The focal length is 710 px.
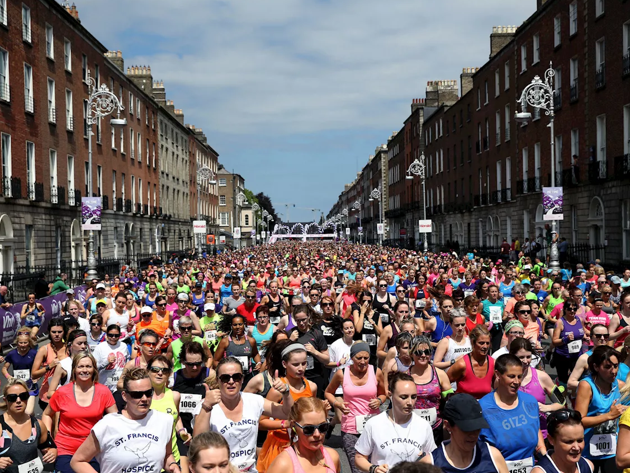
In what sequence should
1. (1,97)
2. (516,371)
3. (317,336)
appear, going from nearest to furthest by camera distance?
(516,371) → (317,336) → (1,97)

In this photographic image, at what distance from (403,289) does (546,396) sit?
7.67 m

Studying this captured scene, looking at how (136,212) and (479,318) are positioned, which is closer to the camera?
(479,318)

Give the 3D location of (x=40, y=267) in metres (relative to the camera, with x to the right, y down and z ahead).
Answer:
(-11.60, 1.32, 29.92)

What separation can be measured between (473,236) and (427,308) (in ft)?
135

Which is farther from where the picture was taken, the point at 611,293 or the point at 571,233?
the point at 571,233

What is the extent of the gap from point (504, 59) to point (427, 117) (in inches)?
1096

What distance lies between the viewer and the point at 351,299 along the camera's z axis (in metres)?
12.8

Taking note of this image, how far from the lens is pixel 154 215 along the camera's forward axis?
186 ft

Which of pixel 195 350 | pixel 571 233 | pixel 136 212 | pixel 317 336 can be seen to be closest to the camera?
pixel 195 350

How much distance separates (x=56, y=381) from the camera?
7337mm

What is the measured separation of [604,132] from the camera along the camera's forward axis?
30.1m

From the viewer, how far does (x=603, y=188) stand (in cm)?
2951

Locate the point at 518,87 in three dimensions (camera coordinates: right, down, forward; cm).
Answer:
(1199, -876, 4158)

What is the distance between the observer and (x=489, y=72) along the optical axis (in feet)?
155

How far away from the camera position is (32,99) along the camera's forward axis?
3091 centimetres

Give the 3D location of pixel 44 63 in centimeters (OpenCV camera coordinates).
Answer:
(-1248, -797, 3265)

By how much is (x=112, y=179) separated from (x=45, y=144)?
12.8m

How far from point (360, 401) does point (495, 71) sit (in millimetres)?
43002

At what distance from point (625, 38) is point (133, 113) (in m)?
35.8

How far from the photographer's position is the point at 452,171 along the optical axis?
2352 inches

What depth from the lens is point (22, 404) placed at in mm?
5714
